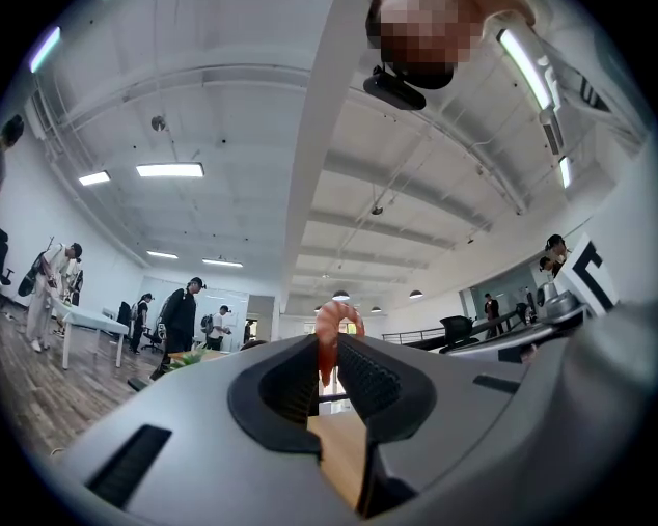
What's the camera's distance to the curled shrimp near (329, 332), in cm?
About 10.5 cm from the camera.
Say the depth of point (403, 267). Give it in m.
Around 5.988 m.
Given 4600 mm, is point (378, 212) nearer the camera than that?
Yes.
